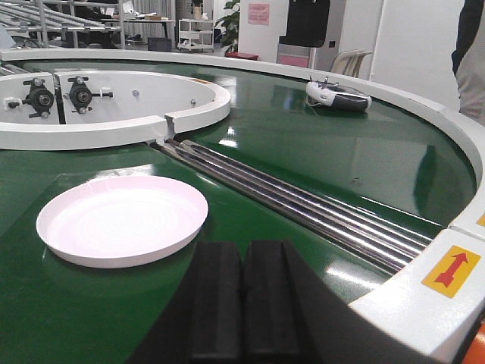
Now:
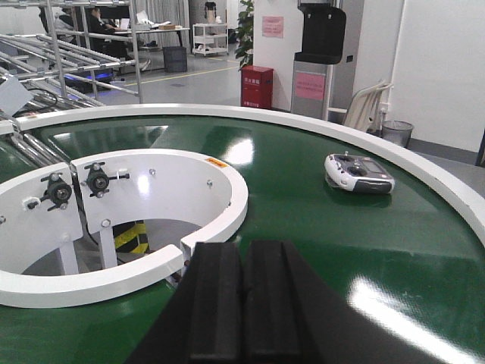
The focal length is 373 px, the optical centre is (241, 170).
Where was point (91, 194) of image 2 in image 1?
[73, 110]
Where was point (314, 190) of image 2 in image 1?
[295, 106]
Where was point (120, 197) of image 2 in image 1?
[102, 117]
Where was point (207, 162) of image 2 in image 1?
[191, 81]
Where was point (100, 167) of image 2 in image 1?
[83, 82]
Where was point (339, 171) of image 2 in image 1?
[319, 88]
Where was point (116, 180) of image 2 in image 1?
[99, 98]
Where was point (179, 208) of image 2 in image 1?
hidden
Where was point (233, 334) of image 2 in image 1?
on the gripper
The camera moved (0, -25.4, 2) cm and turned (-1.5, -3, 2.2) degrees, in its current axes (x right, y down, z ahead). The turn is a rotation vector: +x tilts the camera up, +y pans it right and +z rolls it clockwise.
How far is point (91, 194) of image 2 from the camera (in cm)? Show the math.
In image 1: (73, 110)
Lens distortion: small
Corrected for the turn = (73, 110) rotated by (1.5, 3, -2.2) degrees = (93, 107)
Disparity in y = 107 - 194 = -87 px
Pixels from centre = 107 - 170 = -63 px
Depth = (focal length * move down - pixels from centre * move ahead) / disparity = (373 * (-25.4) - (-63) * 2) / (-87) = (-9474.2 - (-126)) / (-87) = -9348.2 / (-87) = 107.5 cm
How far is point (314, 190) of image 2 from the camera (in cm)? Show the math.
In image 1: (295, 106)
Lens distortion: small
Corrected for the turn = (295, 106) rotated by (1.5, 3, -2.2) degrees = (313, 93)
Disparity in y = 93 - 190 = -97 px
Pixels from centre = 93 - 170 = -77 px
Depth = (focal length * move down - pixels from centre * move ahead) / disparity = (373 * (-25.4) - (-77) * 2) / (-97) = (-9474.2 - (-154)) / (-97) = -9320.2 / (-97) = 96.1 cm
